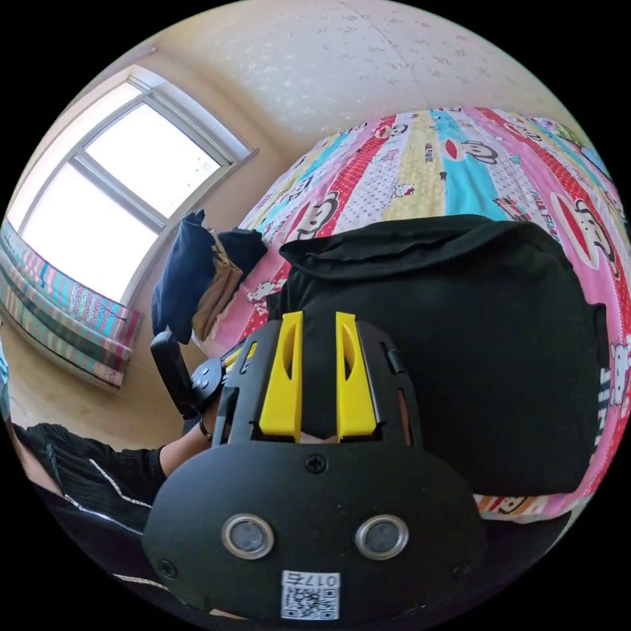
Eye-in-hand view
Operator: Give me the depth of the spot at pixel (418, 246). (Unit: mm) Tell me briefly.
Robot: The depth of the spot at pixel (418, 246) is 188 millimetres.
Operator: Does the spot at pixel (369, 408) appear deeper in the image than the spot at pixel (369, 289)?
Robot: No
Operator: Is the spot at pixel (167, 229) in front of the spot at pixel (357, 391), as seen from the camera?
Robot: No
Operator: Can you measure the spot at pixel (328, 249) to the spot at pixel (369, 408), in mm? Answer in a sentence.
Robot: As the crow flies, the spot at pixel (328, 249) to the spot at pixel (369, 408) is 263 millimetres.
